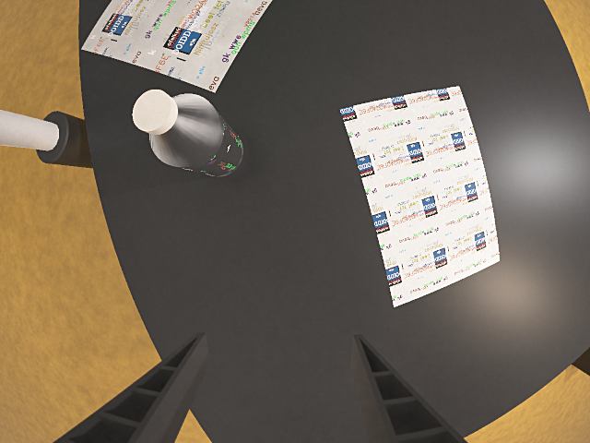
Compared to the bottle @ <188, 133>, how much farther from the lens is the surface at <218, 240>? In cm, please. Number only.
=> 18.2
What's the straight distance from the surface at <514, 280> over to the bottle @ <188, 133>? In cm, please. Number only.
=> 54.8
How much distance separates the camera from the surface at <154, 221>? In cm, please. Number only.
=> 37.8
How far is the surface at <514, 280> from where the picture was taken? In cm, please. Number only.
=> 40.5
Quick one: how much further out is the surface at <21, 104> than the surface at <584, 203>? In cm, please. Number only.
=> 53.4
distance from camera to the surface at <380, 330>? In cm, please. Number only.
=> 40.3
